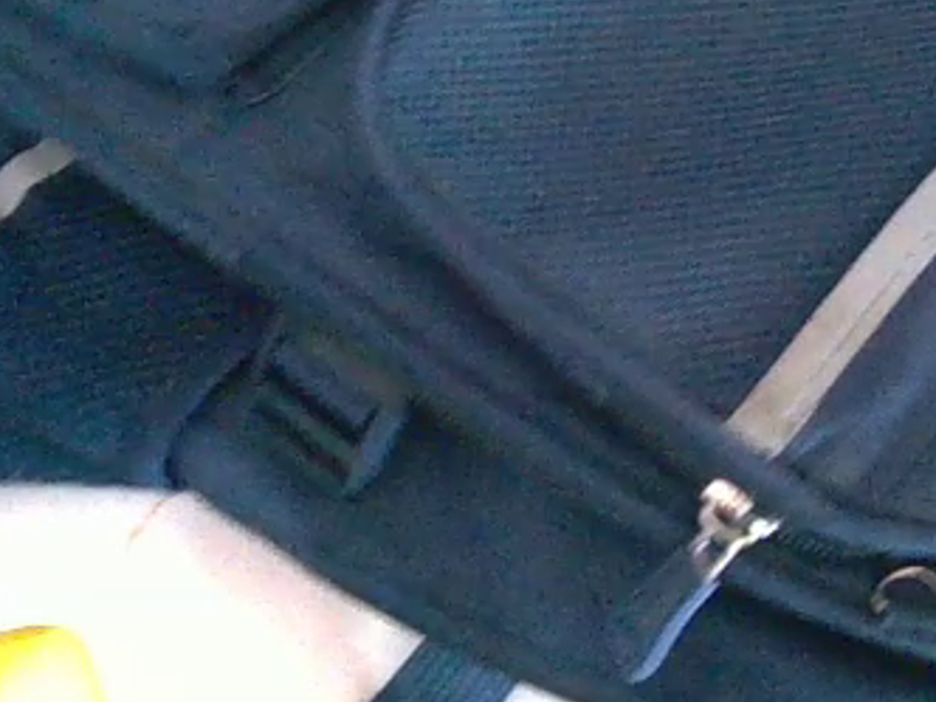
To centre the metal zip slider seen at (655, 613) in the photo, should the metal zip slider be slid left or right, as seen from the camera?
left
Suppose the metal zip slider gets nudged to the left in the picture; would it end up more centred?
yes
